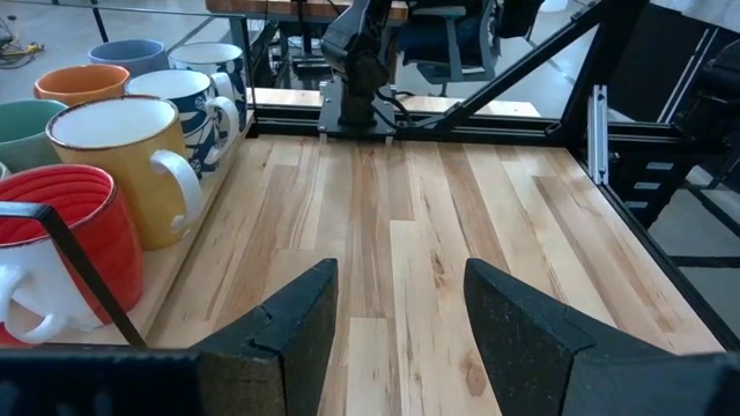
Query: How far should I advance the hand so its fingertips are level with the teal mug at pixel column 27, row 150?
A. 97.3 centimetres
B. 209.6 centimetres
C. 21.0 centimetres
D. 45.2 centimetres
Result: C.
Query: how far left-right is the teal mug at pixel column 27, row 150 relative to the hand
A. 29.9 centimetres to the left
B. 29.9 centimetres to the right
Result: A.
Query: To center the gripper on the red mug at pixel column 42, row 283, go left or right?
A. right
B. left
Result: B.
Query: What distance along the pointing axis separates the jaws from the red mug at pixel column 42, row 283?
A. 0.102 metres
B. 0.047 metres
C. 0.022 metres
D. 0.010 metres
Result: A.
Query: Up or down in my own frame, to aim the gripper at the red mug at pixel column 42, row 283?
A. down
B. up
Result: A.
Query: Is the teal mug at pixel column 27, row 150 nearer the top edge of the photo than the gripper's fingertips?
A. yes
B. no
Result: A.
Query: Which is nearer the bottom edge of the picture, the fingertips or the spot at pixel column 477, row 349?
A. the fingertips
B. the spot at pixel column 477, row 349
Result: B.
